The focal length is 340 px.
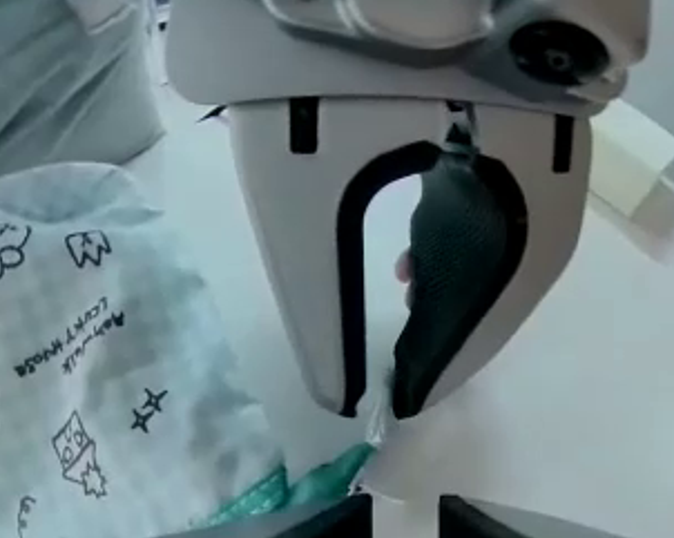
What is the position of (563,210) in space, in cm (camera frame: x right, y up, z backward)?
(7.5, 2.2, -10.0)

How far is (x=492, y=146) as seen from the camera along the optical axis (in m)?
0.10

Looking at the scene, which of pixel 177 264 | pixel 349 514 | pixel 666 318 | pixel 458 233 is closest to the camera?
pixel 349 514

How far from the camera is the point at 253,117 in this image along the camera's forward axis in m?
0.09

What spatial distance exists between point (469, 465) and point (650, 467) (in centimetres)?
10.8

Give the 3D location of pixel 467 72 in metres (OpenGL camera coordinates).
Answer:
(0.034, 0.057, -0.086)

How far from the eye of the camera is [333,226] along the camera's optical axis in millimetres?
104

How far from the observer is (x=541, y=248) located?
102mm

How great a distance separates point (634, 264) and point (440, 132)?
0.25m

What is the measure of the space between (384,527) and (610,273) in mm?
242

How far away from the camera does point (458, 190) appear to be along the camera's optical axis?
121mm

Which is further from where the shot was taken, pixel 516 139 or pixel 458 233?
pixel 458 233

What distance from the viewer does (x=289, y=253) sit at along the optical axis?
0.11m

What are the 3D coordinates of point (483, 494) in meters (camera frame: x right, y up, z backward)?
(0.057, -0.091, -0.108)

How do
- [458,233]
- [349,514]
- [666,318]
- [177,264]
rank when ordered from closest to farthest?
[349,514]
[458,233]
[177,264]
[666,318]

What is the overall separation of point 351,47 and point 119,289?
11.4 centimetres

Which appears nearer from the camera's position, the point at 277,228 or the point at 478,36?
the point at 478,36

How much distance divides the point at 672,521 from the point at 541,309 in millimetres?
143

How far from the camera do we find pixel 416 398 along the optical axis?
0.12 metres

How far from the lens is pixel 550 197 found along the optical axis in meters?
0.10

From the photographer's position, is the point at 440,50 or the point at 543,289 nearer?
the point at 440,50

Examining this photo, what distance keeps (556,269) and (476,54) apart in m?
0.07

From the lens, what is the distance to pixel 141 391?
0.368 feet
